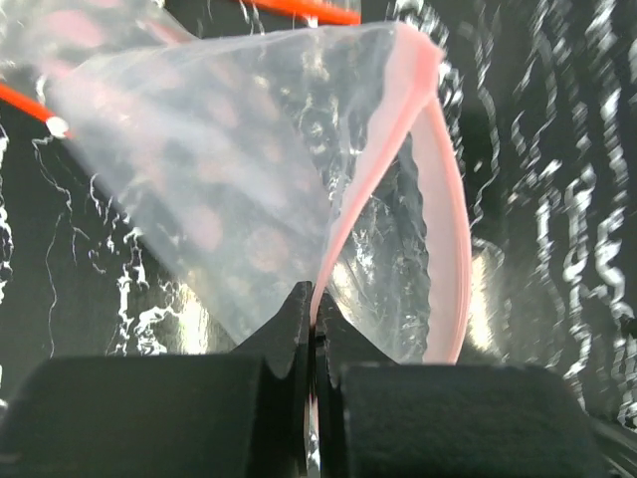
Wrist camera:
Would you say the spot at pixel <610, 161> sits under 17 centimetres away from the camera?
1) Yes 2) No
2)
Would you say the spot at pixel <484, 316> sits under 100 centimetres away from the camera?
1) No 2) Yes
2)
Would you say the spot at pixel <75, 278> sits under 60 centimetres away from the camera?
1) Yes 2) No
1)
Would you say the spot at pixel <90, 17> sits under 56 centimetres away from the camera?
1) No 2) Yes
2)
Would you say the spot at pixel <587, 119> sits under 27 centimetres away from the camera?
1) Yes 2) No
2)
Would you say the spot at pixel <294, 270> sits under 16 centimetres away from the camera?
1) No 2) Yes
1)
